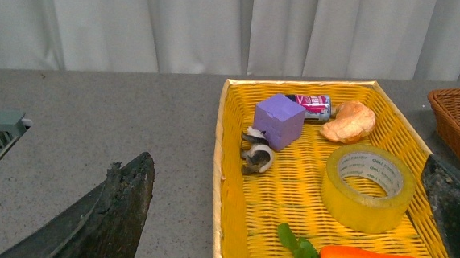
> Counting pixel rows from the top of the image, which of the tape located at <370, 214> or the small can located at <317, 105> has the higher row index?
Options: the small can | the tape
the tape
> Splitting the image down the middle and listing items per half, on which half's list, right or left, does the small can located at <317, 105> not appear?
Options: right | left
left
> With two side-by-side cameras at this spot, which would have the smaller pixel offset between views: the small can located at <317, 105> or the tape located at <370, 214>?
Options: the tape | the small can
the small can
